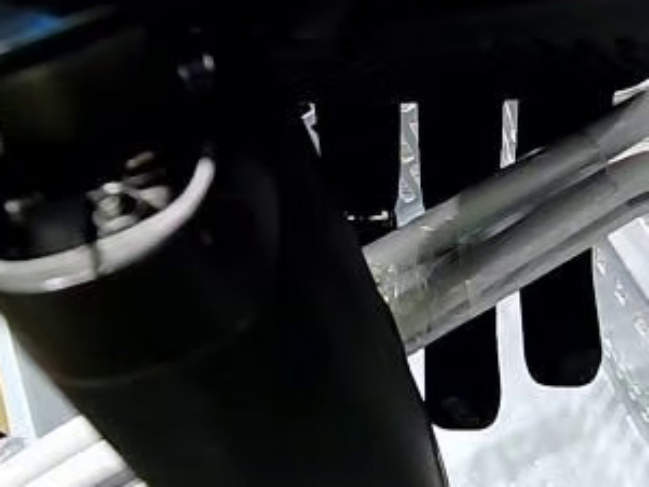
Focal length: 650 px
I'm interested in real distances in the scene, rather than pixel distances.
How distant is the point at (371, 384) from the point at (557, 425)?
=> About 36.8 cm, straight-line.
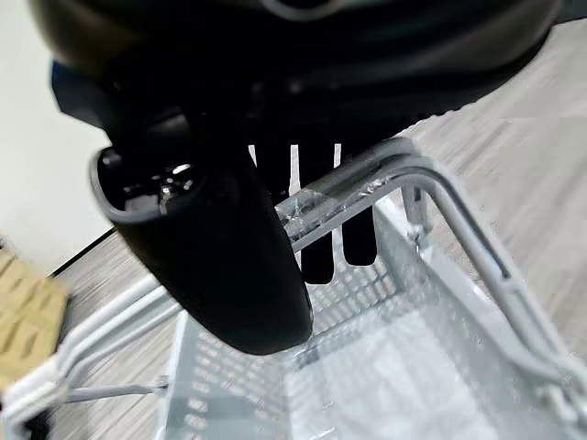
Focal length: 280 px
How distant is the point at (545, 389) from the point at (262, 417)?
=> About 27.2 cm, straight-line.
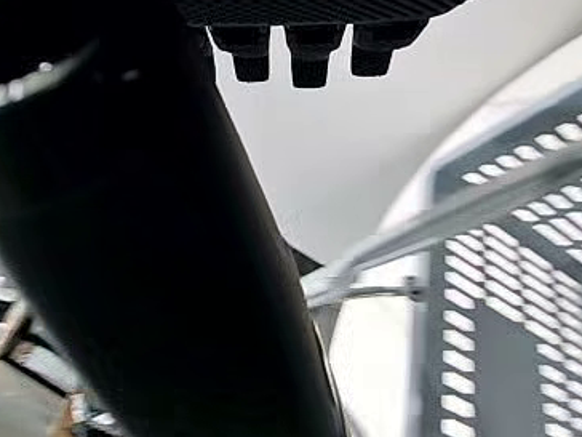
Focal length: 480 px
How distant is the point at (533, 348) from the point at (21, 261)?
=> About 35.0 cm, straight-line.
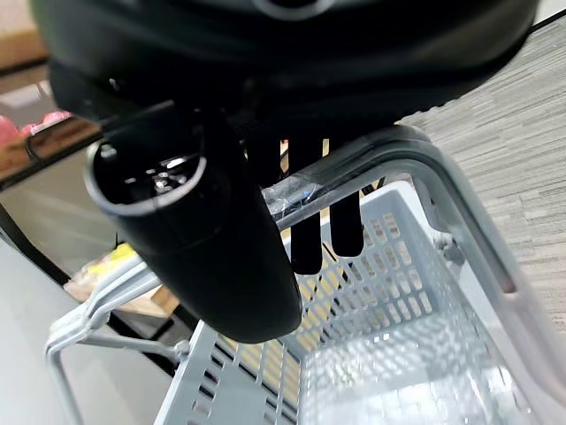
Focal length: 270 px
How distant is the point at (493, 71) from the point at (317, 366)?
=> About 38.8 cm, straight-line.
